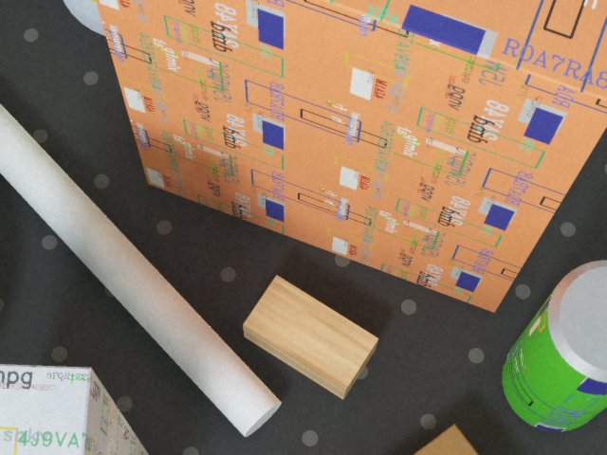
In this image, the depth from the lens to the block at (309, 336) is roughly 67.1 centimetres.
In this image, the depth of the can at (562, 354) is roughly 56.3 centimetres.
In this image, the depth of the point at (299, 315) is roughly 67.4 centimetres.
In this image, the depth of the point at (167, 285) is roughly 68.3 centimetres.
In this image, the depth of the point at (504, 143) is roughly 50.1 centimetres.
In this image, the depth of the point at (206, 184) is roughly 68.3 centimetres.
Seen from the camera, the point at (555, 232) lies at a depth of 71.6 centimetres.
